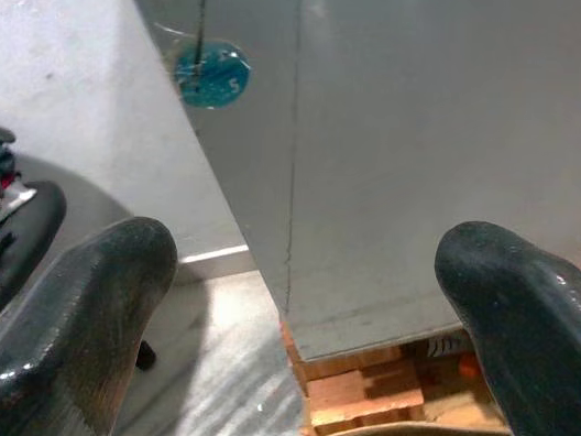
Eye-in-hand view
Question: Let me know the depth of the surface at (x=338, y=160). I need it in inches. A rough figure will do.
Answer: 20

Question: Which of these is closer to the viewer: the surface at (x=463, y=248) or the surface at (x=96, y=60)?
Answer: surface at (x=463, y=248)

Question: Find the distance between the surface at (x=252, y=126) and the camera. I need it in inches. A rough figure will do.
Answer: 19

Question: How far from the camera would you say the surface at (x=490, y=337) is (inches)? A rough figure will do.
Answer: 3

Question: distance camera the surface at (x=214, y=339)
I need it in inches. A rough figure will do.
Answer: 45

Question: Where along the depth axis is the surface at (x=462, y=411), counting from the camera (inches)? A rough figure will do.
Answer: 33

